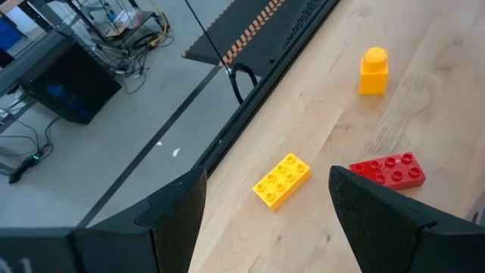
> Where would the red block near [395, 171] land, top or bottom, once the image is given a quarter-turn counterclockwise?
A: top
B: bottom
A: top
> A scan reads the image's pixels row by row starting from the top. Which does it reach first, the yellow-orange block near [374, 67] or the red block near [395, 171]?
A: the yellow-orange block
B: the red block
A: the yellow-orange block
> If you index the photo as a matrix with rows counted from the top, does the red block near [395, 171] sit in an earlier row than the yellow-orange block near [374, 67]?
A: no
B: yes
A: no
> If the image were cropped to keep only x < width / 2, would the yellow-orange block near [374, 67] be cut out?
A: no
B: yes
B: yes
